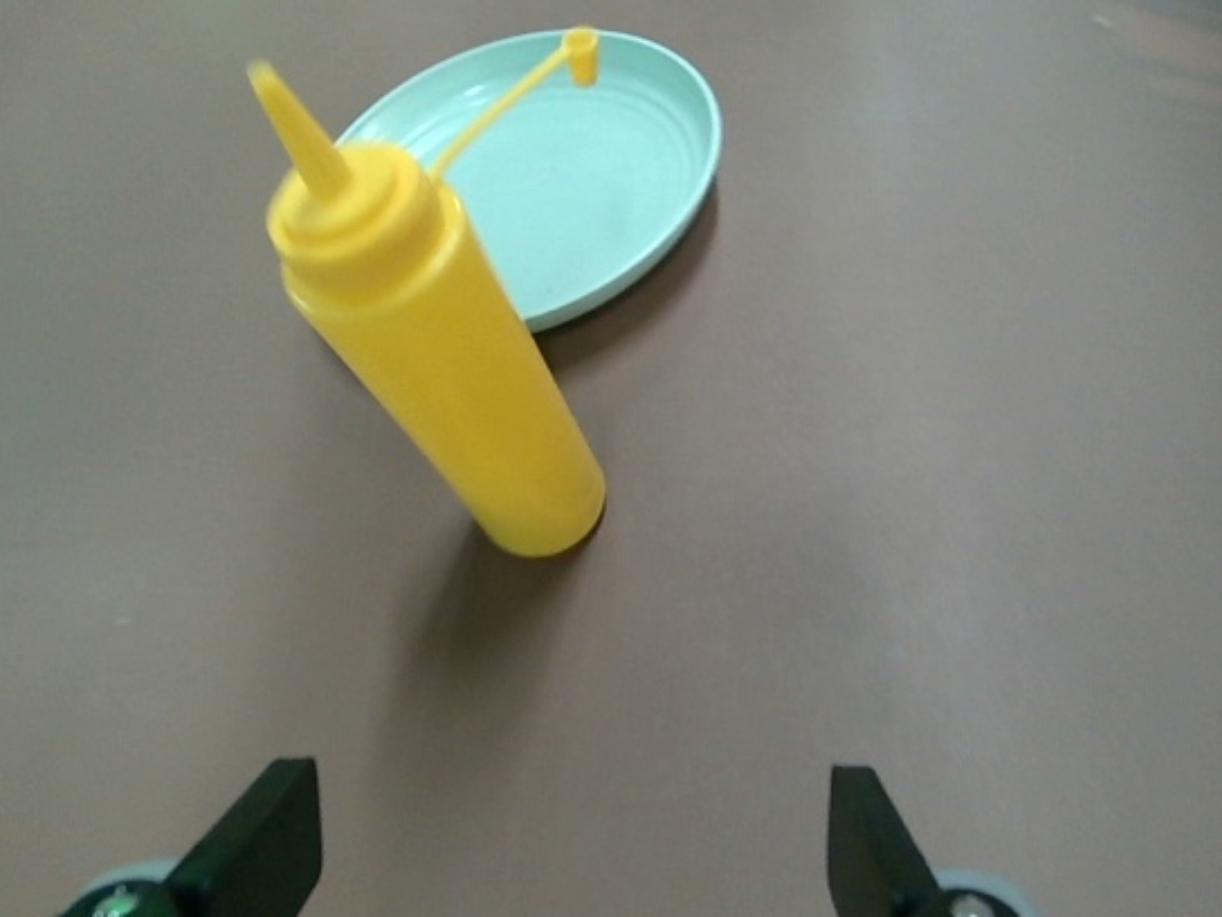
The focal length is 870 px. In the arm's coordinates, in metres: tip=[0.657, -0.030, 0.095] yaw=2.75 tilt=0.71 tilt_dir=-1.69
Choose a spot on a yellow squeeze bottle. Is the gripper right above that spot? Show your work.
Yellow squeeze bottle: pixel (391, 277)
Where the gripper would land: (678, 859)
Error right in the image ≈ -0.038 m
Error up in the image ≈ 0.109 m
Image right, in the arm's axes = (cos(yaw), sin(yaw)) = (cos(2.75), sin(2.75)) = (-0.924, 0.382)
Image up, in the arm's axes = (-sin(yaw), cos(yaw)) = (-0.382, -0.924)
Move = error right × image right + error up × image up = -0.038 × (-0.924, 0.382) + 0.109 × (-0.382, -0.924) = (-0.007, -0.115) m
Target = tip + move = (0.657, -0.030) + (-0.007, -0.115) = (0.650, -0.145) m
Length of the move = √((-0.007)² + (-0.115)²) = 0.115 m
Lined up (within 0.02 m)? 0.115 ≥ 0.02, so no
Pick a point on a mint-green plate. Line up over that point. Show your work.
Mint-green plate: pixel (580, 187)
Where the gripper would land: (678, 859)
Error right in the image ≈ -0.034 m
Error up in the image ≈ 0.287 m
Image right, in the arm's axes = (cos(yaw), sin(yaw)) = (cos(2.75), sin(2.75)) = (-0.924, 0.382)
Image up, in the arm's axes = (-sin(yaw), cos(yaw)) = (-0.382, -0.924)
Move = error right × image right + error up × image up = -0.034 × (-0.924, 0.382) + 0.287 × (-0.382, -0.924) = (-0.078, -0.278) m
Target = tip + move = (0.657, -0.030) + (-0.078, -0.278) = (0.579, -0.308) m
Length of the move = √((-0.078)² + (-0.278)²) = 0.289 m
Lined up before moving (within 0.02 m)? 0.289 ≥ 0.02, so no
